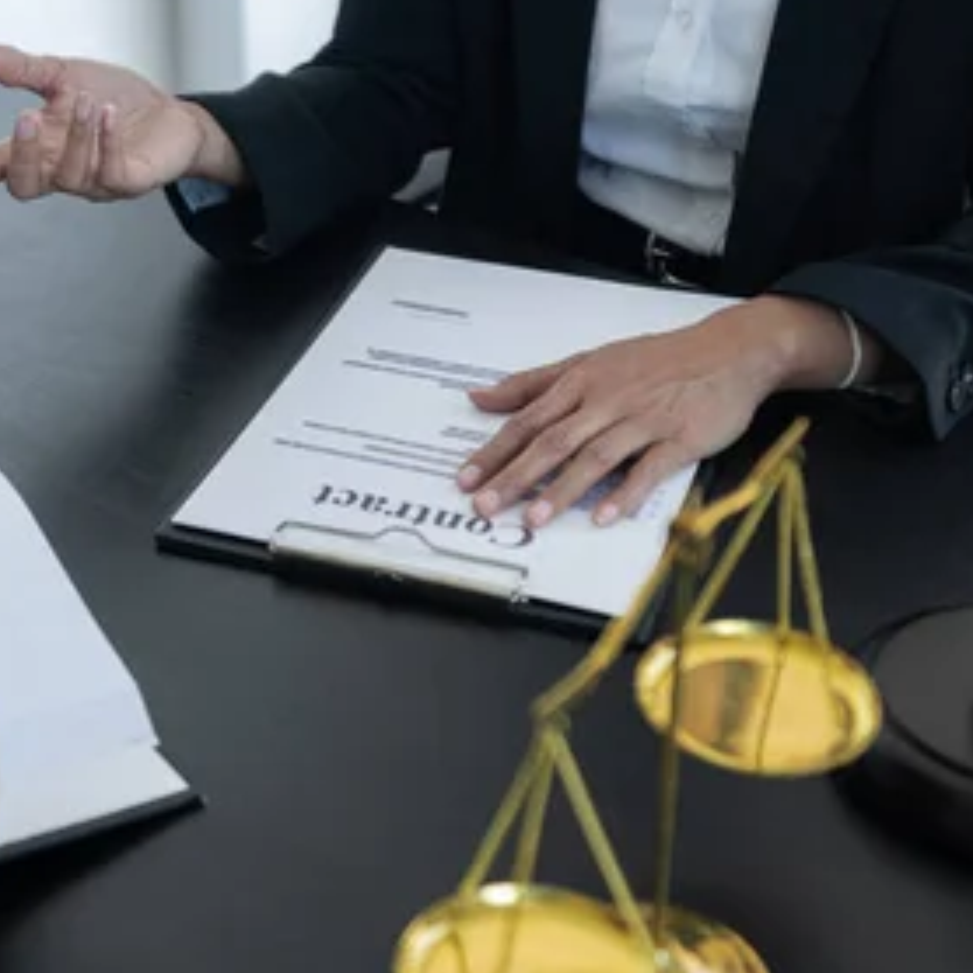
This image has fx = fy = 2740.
the brass scale of justice z-depth ... 754 mm.
range to the contract document ... 1071 mm.
camera depth of the spot at (859, 176) ... 1319 mm.
the spot at (425, 747) distance from lens ... 910 mm.
range to the spot at (929, 106) ... 1269 mm.
depth to the black clipboard ... 1000 mm.
the spot at (593, 414) observed depth ... 1040 mm.
line length the brass scale of justice at (624, 946) to the contract document at (421, 432) ... 349 mm.
